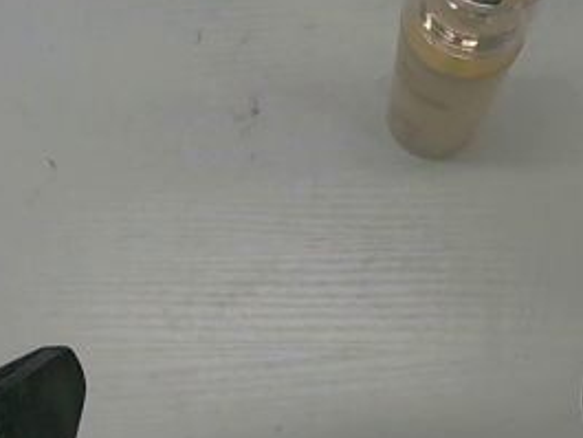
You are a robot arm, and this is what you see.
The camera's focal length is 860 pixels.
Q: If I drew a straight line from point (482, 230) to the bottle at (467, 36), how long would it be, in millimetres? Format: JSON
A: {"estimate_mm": 140}
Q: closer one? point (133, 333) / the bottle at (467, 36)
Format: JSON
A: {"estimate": "bottle at (467, 36)"}
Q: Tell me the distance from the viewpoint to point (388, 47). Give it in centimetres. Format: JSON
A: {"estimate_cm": 40.2}
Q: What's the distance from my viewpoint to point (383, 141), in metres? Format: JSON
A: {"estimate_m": 0.394}
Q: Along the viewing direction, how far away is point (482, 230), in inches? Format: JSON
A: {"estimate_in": 15.1}
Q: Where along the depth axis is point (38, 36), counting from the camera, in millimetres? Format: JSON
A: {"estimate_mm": 414}
